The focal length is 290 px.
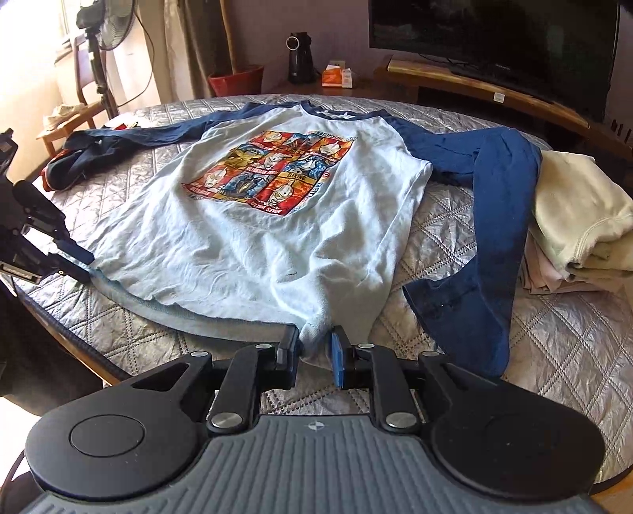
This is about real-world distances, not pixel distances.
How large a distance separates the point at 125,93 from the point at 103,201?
1.32 meters

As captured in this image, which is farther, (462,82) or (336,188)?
(462,82)

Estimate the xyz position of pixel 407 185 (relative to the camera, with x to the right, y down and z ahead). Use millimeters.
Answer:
(108, -94, 328)

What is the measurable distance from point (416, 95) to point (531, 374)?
102.1cm

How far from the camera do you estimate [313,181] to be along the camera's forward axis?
35.4 centimetres

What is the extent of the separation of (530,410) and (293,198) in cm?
31.1

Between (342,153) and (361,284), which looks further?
(342,153)

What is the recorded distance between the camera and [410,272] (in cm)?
25.8

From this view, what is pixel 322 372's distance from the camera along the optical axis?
0.20 m

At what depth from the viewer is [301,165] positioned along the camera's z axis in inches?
14.99

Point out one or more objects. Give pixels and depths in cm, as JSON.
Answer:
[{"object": "dark jacket", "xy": [75, 162], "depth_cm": 42.6}, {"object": "navy sleeve", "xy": [498, 221], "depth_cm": 22.0}, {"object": "television", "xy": [494, 43], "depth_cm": 72.9}, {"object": "shirt", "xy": [257, 245], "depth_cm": 27.9}]

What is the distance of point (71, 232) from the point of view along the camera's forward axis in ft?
1.11

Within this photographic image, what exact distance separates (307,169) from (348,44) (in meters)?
1.26

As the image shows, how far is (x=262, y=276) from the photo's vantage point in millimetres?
256

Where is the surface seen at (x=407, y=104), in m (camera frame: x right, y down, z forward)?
(0.201, -0.351, 0.555)

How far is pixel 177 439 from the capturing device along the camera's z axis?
0.05 metres

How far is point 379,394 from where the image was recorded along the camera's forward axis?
6.7cm

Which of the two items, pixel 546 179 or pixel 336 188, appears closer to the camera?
pixel 546 179
